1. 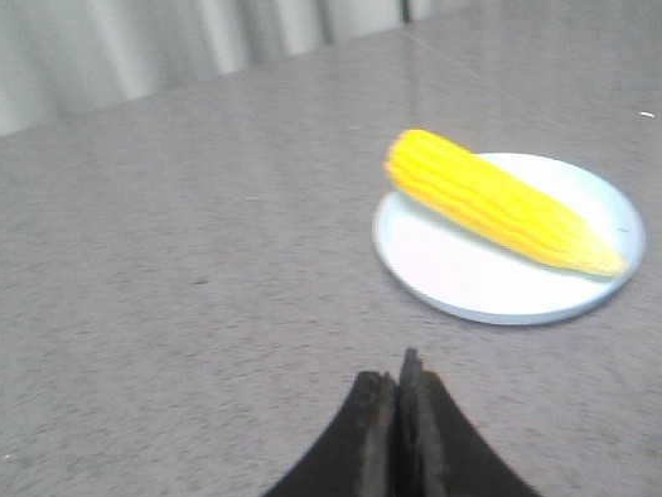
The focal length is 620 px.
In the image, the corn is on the right.
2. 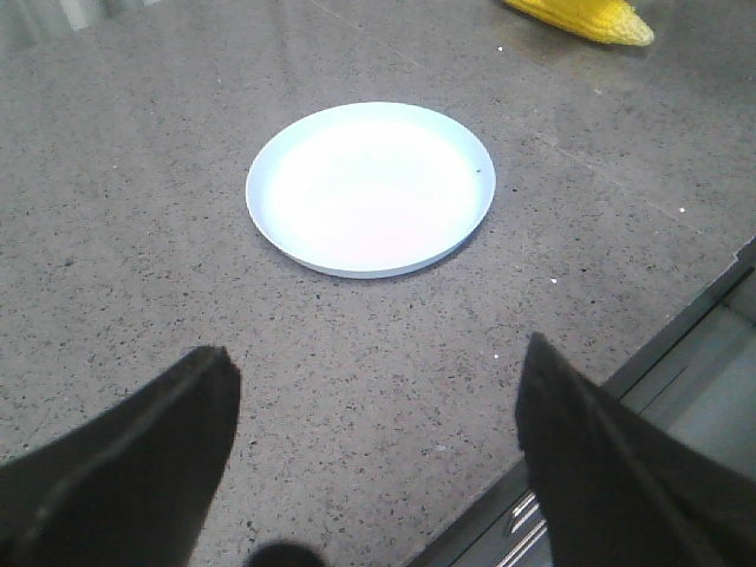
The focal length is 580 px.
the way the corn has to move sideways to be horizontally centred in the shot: left.
